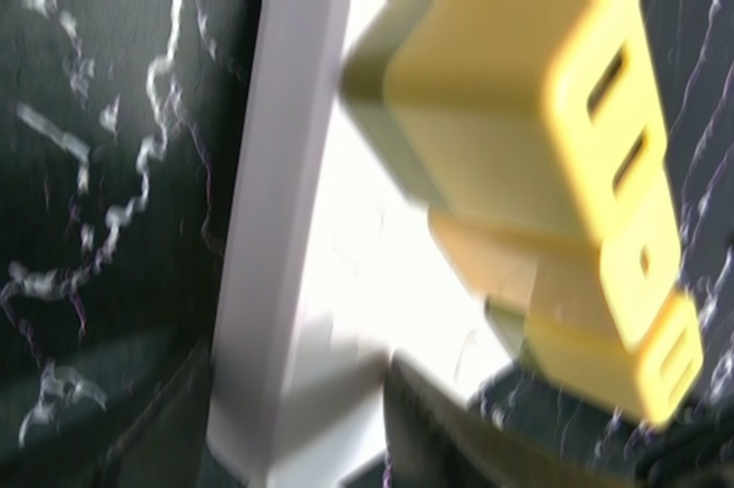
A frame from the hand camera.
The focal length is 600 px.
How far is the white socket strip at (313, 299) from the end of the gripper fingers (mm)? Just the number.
29
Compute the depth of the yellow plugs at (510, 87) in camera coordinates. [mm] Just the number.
85
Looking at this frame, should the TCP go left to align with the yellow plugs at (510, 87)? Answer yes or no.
No.
